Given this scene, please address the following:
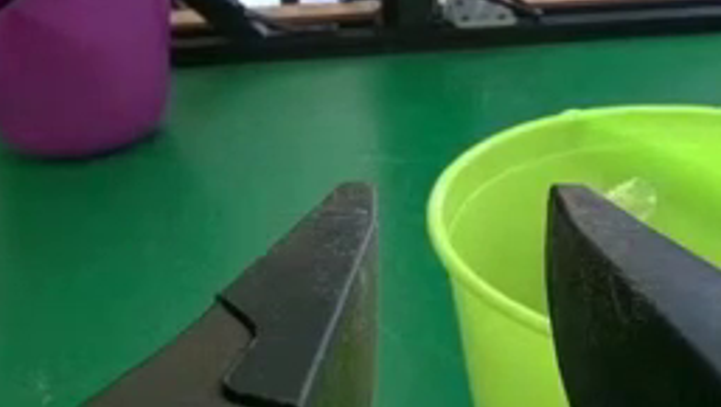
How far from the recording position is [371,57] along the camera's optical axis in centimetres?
76.3

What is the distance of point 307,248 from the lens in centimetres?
8.8

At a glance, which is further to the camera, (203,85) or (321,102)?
(203,85)

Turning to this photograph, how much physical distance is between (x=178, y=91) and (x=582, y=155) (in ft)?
1.523

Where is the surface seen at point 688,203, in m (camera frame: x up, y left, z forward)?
(0.000, -0.117, 0.323)

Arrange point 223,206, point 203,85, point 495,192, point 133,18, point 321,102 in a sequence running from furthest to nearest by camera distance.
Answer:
point 203,85, point 321,102, point 133,18, point 223,206, point 495,192

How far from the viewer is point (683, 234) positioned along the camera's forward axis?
327mm

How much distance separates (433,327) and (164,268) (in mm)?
145

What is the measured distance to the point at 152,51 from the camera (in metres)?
0.592

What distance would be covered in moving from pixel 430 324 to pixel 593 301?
32.2 centimetres

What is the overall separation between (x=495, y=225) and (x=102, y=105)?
0.356 meters

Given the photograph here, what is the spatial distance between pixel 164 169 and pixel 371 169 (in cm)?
13.0

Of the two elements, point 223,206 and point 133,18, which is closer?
point 223,206

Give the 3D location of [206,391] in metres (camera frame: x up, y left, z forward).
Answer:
(-0.012, 0.010, 0.064)

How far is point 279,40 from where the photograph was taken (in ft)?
2.533

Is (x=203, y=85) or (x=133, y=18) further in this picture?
(x=203, y=85)

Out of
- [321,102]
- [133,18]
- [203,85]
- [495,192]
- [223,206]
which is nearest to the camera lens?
[495,192]

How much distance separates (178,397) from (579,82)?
639 millimetres

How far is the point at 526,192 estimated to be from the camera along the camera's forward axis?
1.020ft

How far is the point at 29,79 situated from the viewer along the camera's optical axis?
561 mm

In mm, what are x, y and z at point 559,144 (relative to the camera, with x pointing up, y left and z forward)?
(21, -69, 314)

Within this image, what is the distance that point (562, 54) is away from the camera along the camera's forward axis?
2.421 feet

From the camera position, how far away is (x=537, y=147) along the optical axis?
0.310 m
